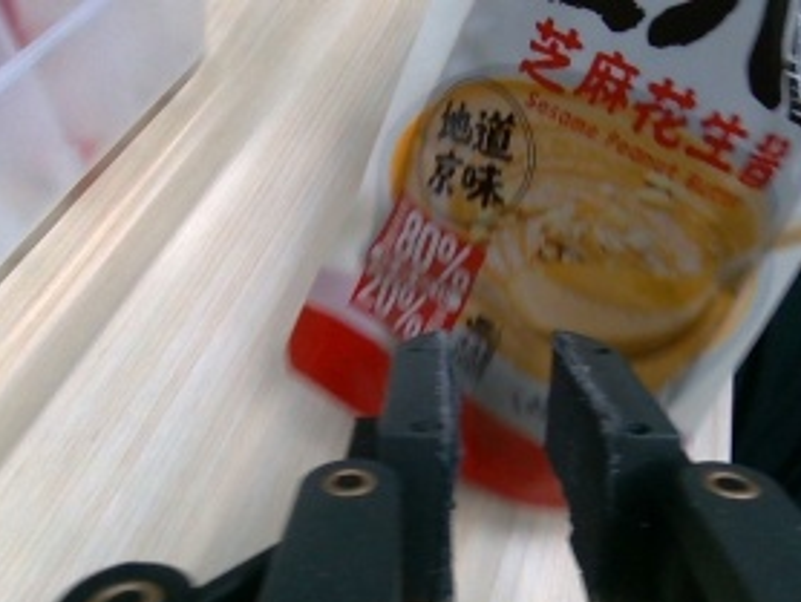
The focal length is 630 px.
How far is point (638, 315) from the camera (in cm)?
13.3
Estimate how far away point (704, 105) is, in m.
0.125
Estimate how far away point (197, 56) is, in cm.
21.1
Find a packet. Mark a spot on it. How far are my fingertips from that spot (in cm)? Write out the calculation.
Where the fingertips would meet: pixel (500, 387), depth ≈ 11.4 cm
Packet: pixel (623, 145), depth ≈ 13.1 cm
Ahead = object depth - fingertip depth = 13.1 - 11.4 = 1.7 cm
Right of the fingertips ≈ 2.8 cm
Down from the fingertips ≈ -5.0 cm
Straight-line distance = sqrt(ahead^2 + right^2 + down^2) = sqrt(1.7^2 + 2.8^2 + (-5.0)^2) = 6.0 cm
